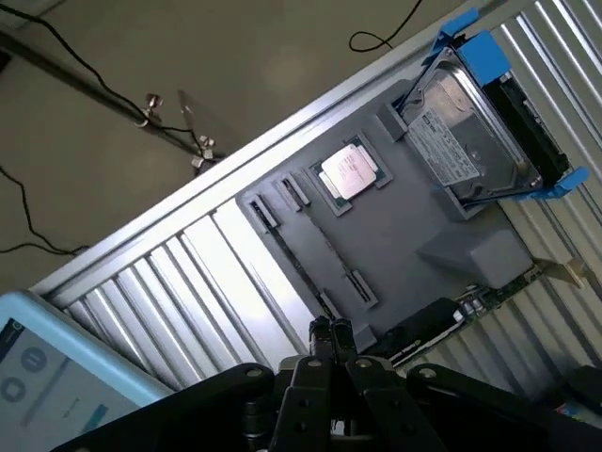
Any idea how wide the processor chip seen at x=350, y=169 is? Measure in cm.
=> Something like 4.7 cm.
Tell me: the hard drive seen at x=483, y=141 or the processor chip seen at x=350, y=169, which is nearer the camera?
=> The hard drive is closer.
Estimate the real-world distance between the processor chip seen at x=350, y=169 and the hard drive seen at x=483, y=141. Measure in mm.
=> It comes to 133 mm.
